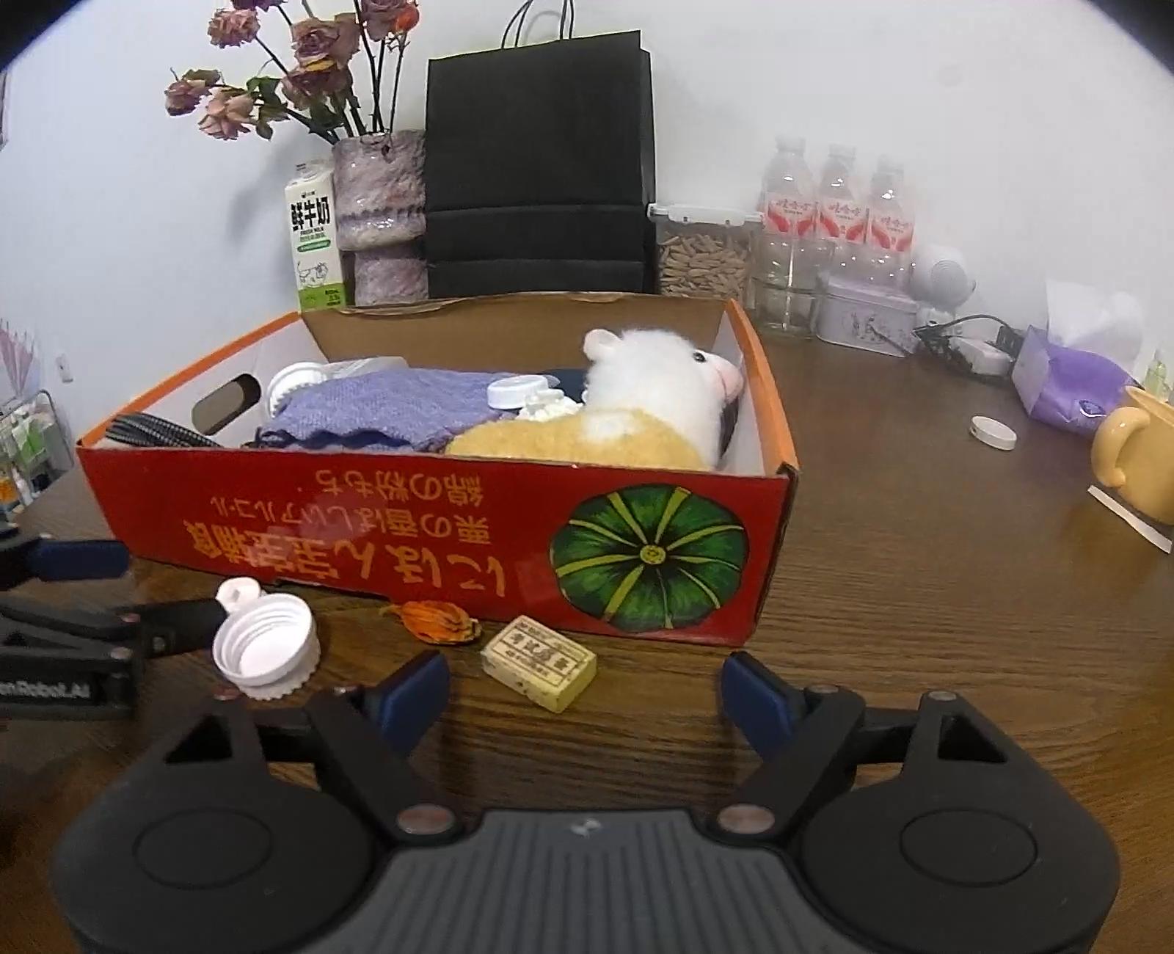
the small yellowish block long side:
3.4 centimetres
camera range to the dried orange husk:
18.2 centimetres
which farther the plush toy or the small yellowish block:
the plush toy
